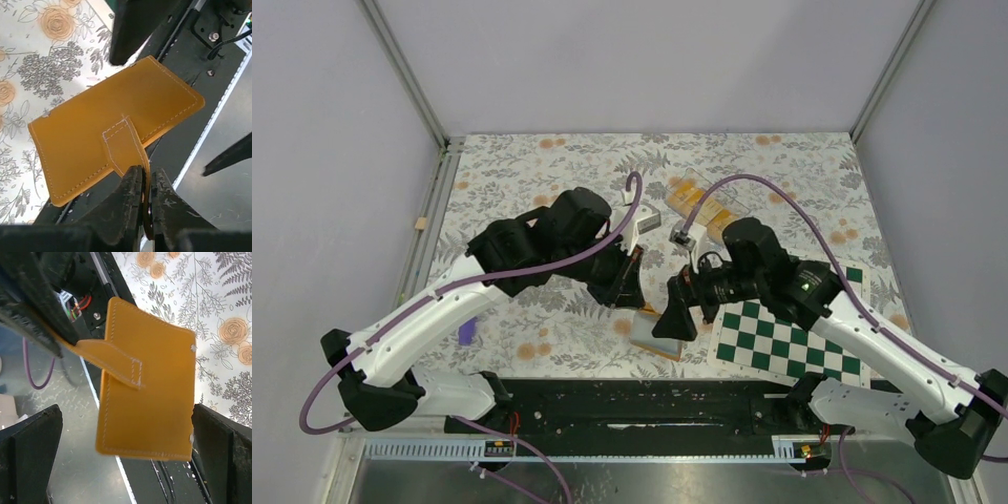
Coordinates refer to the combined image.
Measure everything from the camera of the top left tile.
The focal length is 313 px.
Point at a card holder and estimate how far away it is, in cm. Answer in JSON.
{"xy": [95, 119], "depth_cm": 20.3}
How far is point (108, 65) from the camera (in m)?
0.414
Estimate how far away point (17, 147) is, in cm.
37.7
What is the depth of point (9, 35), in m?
0.358
